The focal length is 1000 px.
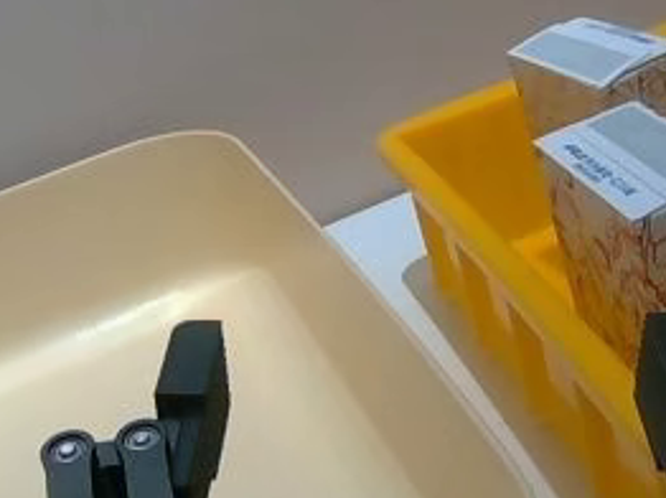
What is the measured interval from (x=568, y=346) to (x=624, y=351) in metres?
0.037

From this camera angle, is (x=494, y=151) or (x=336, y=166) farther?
(x=336, y=166)

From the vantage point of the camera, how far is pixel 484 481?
247mm

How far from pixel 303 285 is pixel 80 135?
136mm

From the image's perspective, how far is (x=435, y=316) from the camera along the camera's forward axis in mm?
418

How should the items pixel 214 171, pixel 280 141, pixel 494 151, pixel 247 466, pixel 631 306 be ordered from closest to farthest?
pixel 631 306, pixel 247 466, pixel 494 151, pixel 214 171, pixel 280 141

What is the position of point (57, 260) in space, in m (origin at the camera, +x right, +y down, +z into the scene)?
(-0.124, 0.004, 0.464)

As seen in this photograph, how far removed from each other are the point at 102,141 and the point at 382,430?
0.206m

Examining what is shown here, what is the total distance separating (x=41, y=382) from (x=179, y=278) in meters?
0.076

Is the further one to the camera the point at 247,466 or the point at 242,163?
the point at 242,163

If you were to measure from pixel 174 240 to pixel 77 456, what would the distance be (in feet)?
1.037

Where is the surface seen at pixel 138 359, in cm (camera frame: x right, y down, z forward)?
(-8.4, 4.7, 44.8)

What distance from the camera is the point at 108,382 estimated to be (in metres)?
0.442

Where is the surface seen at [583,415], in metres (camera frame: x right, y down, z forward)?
(0.070, 0.046, 0.280)

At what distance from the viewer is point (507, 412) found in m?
0.352

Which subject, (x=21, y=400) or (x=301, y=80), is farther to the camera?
(x=301, y=80)

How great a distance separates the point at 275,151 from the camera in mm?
497

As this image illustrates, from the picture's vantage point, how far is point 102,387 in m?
0.439

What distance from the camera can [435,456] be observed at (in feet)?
0.985

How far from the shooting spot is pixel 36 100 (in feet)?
1.482

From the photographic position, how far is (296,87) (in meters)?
0.487

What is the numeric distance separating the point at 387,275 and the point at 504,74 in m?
0.134

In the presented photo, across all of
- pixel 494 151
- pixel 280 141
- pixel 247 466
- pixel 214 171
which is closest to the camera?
pixel 247 466
